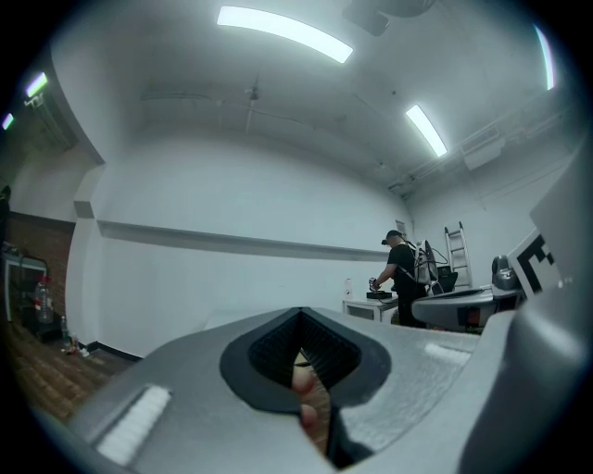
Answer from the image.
The segment joining the surface at (186, 318) and the surface at (391, 216) has a length of 349cm.
Measured from the camera, the surface at (243, 150) is 155cm away.
The surface at (186, 318) sits 99cm from the camera.
